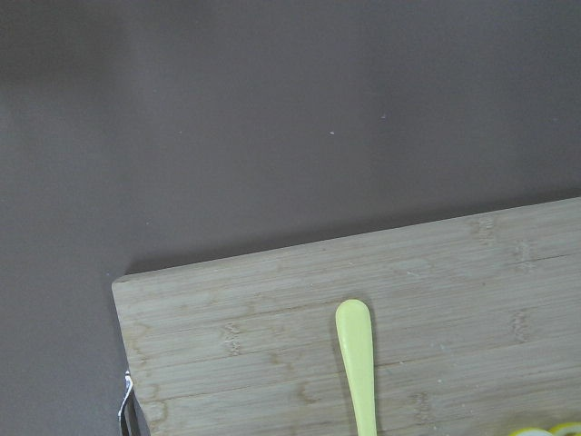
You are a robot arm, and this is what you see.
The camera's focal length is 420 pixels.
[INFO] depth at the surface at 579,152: 279 mm
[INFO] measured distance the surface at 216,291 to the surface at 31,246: 132 mm
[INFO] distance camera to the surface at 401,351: 272 mm
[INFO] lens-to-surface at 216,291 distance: 271 mm
